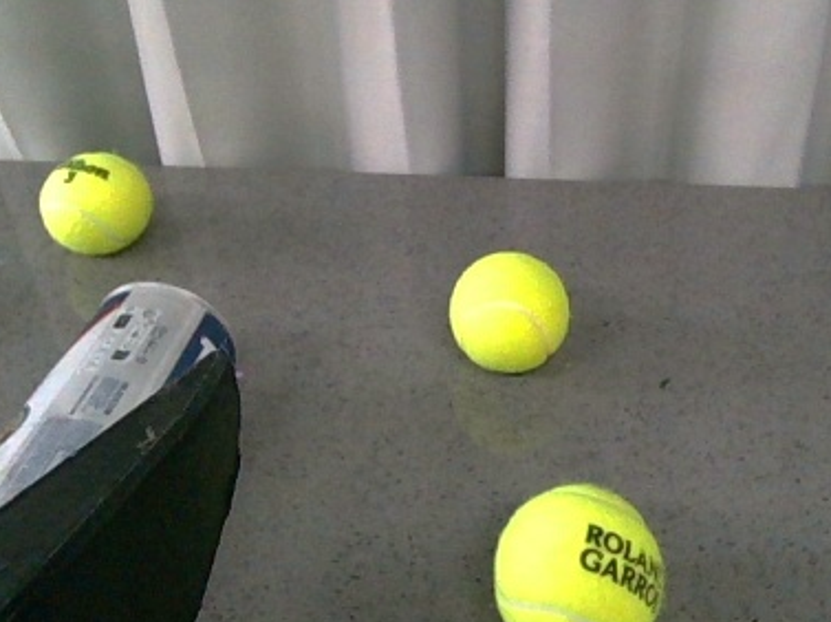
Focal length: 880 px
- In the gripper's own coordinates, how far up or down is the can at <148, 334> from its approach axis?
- For the arm to point straight at the can at <148, 334>, its up/down shift in gripper coordinates is 188 mm down.
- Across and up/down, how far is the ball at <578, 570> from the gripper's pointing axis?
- Shift 14 mm to the right and 216 mm down.
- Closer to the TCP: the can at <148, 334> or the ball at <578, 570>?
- The ball is the closer one.
